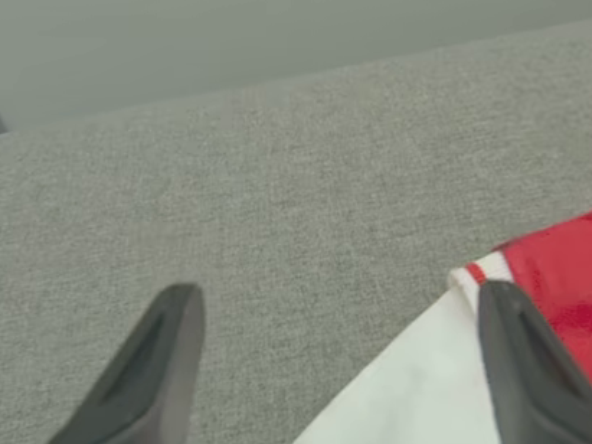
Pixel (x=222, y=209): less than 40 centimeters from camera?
yes
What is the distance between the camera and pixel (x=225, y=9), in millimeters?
Around 532 millimeters.
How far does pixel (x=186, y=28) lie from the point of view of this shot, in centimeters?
Estimated at 54.3 centimeters.
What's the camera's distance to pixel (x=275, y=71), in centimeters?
It's roughly 56.9 centimeters from the lens.
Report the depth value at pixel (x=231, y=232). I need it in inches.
It's roughly 9.5 inches from the lens.
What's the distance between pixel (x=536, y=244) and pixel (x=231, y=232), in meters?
They're about 0.102 meters apart.
